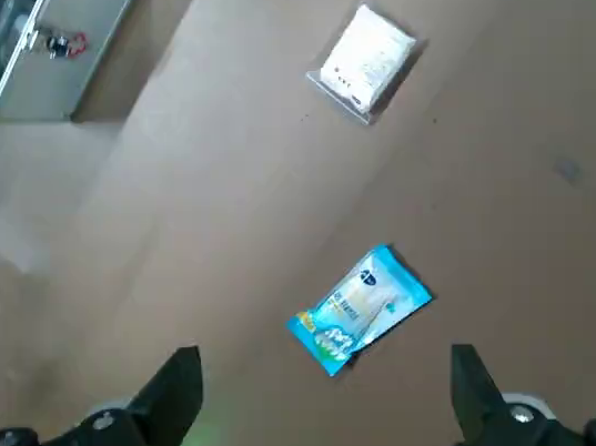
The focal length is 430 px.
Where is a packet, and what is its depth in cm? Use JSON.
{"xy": [377, 293], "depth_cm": 54.6}
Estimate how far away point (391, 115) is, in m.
0.511
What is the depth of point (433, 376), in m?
0.560
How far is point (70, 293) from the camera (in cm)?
65.7
